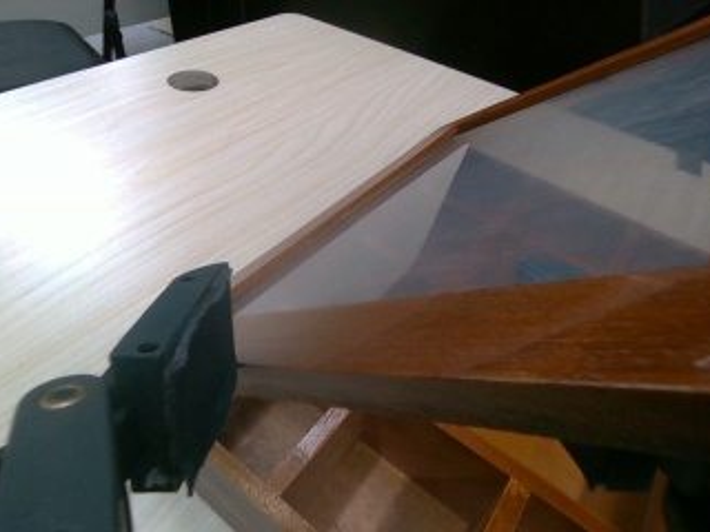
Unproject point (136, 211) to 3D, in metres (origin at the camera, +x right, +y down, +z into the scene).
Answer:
(-0.149, -0.037, 0.318)

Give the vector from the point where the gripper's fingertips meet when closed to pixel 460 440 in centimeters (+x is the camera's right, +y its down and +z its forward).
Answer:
(3.6, 5.7, 6.5)

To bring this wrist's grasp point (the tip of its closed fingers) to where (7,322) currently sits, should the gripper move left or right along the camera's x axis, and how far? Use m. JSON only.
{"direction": "left", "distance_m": 0.186}

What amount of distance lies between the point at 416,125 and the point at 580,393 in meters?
0.428

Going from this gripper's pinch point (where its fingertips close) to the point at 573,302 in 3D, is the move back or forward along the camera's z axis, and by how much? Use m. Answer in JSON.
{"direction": "back", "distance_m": 0.036}

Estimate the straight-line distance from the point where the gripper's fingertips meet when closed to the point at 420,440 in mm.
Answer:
106

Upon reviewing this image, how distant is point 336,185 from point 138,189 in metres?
0.145

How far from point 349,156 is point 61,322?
0.251 m

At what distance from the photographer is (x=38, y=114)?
1.274 ft

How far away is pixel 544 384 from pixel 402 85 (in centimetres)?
50.5

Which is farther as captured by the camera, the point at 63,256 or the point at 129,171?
the point at 129,171

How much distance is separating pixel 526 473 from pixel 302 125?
345 millimetres

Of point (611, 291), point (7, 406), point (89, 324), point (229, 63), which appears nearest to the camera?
point (611, 291)

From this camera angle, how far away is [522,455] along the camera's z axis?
23.0 centimetres

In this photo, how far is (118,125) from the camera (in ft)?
1.287

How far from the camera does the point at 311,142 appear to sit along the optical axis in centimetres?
41.3

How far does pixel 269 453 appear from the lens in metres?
0.213

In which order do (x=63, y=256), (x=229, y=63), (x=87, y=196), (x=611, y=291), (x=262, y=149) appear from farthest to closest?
(x=229, y=63) → (x=262, y=149) → (x=87, y=196) → (x=63, y=256) → (x=611, y=291)

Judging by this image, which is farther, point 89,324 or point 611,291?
point 89,324

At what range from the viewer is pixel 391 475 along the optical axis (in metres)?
0.213

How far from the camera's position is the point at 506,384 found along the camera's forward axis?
0.215 feet

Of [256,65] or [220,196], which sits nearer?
[220,196]

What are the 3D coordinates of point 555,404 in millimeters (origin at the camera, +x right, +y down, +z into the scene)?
(26, 18, 63)

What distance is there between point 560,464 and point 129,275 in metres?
0.249

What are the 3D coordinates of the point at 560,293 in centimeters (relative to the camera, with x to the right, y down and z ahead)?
(3.4, 0.5, 8.2)

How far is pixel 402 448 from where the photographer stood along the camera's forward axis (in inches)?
8.09

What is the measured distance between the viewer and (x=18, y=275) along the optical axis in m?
0.265
